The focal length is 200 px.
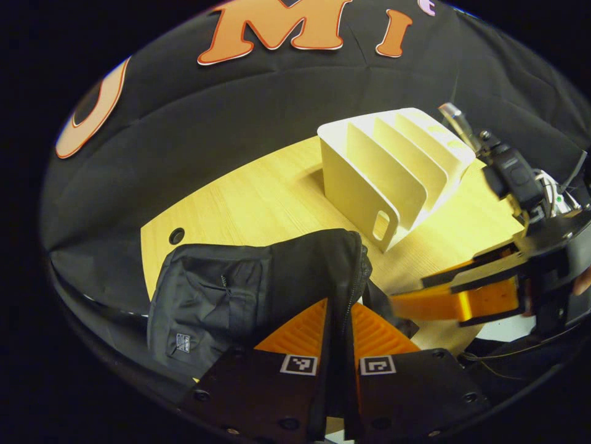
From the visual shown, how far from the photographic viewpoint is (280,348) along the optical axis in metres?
0.08

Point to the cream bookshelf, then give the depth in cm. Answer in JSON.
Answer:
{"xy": [389, 166], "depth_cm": 31.5}

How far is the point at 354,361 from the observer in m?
0.06

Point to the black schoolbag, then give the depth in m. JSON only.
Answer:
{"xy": [229, 296], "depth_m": 0.282}

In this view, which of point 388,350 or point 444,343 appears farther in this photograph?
point 444,343

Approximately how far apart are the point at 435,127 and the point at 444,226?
0.952ft

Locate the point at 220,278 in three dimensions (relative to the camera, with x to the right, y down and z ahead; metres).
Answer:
(-0.127, 0.103, 0.299)

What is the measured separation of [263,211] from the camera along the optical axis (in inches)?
17.99

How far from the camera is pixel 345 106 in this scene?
1.777 ft

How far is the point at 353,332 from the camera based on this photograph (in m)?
0.09

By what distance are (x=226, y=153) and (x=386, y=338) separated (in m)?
0.55

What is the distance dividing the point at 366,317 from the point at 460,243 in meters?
0.40

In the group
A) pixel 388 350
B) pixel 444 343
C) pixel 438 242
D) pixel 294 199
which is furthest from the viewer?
pixel 294 199

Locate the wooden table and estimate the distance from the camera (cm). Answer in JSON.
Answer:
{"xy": [260, 204], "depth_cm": 47.2}

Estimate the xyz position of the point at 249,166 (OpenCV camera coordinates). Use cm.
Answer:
(-14.4, -18.7, 56.0)

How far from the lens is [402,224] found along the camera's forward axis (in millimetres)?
376

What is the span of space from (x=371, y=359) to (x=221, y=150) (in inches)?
21.51

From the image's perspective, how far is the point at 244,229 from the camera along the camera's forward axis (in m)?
0.43

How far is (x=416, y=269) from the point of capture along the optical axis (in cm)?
32.2

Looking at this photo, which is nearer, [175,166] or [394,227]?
[394,227]
